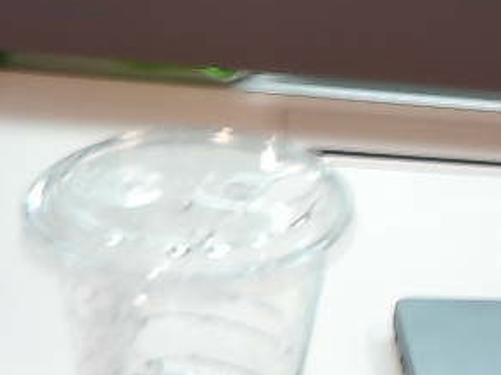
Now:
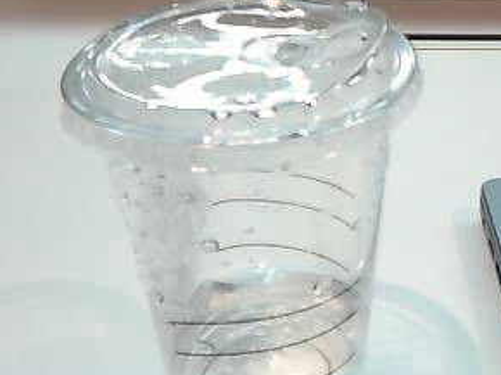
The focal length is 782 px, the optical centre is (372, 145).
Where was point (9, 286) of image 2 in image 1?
out of view
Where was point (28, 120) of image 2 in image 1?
out of view
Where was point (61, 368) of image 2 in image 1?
out of view
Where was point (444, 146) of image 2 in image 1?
[359, 261]
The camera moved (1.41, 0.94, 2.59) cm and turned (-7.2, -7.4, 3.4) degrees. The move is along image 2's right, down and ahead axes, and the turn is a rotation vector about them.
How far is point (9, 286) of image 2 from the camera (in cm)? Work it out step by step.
Same point in image 1: out of view, so can't triangulate
Depth by eye ≈ 34.5 cm
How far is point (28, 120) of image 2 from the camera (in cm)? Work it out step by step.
Same point in image 1: out of view, so can't triangulate
Depth by eye ≈ 47.3 cm
